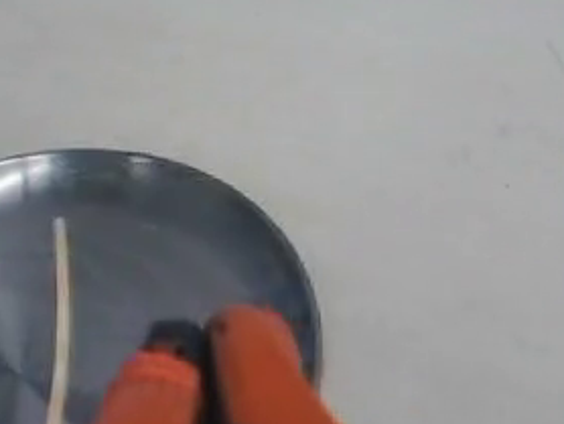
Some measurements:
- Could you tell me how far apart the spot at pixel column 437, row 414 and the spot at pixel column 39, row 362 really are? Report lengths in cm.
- It comes to 17 centimeters.
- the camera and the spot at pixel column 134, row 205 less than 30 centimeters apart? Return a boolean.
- false
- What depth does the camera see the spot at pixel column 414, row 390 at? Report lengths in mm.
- Depth: 409 millimeters.
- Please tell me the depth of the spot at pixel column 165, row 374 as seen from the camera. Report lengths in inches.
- Looks like 4 inches.
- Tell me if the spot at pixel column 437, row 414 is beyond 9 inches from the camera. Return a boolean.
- true
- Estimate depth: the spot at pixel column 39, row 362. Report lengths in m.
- I'd estimate 0.43 meters.
